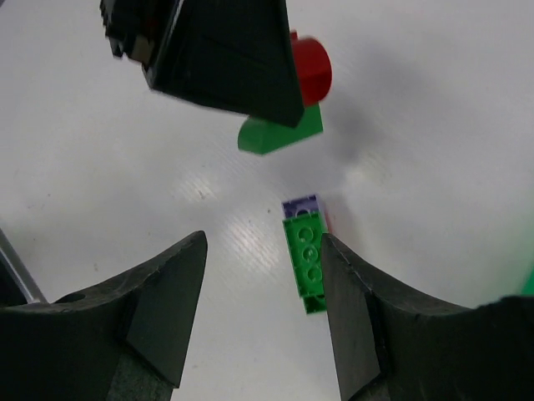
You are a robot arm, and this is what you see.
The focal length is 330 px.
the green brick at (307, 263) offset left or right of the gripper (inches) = right: 1.2
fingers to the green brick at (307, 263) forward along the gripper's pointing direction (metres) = 0.046
